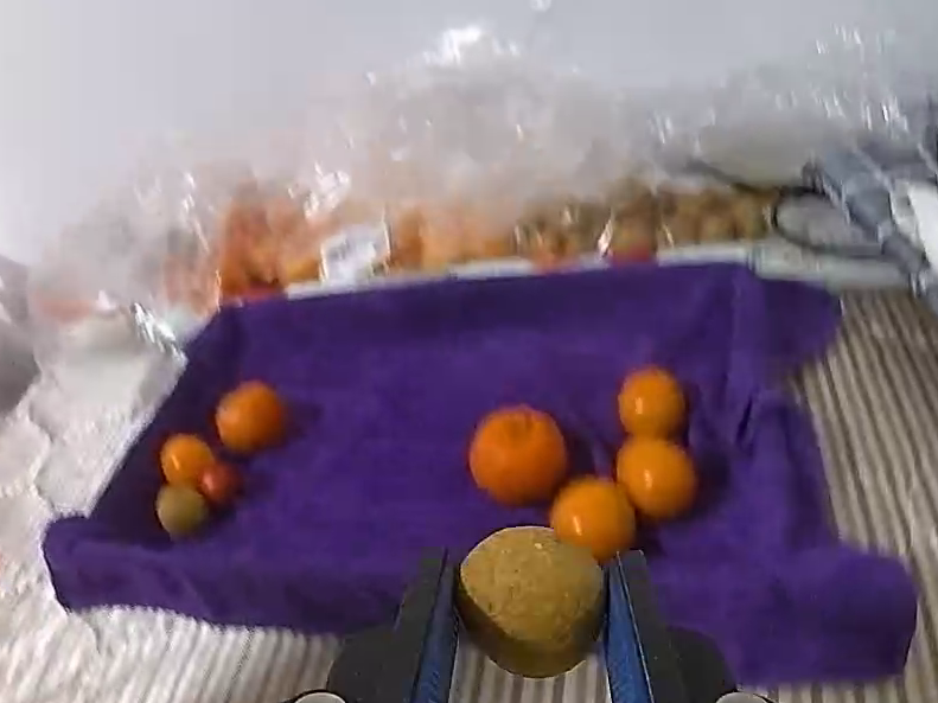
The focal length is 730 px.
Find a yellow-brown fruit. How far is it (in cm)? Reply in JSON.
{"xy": [531, 614], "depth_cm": 10.8}
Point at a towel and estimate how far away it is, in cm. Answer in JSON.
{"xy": [399, 397], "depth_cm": 40.2}
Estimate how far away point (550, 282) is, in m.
0.409
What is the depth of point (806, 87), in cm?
36.3
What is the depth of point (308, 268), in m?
0.508
